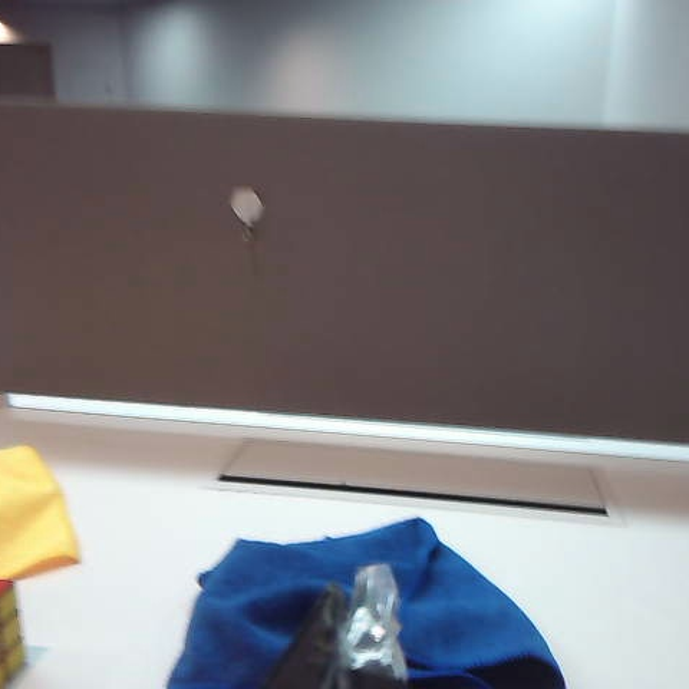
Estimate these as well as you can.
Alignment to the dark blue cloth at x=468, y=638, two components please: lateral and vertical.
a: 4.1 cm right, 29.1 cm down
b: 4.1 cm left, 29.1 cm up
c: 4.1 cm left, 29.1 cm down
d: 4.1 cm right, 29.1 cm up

a

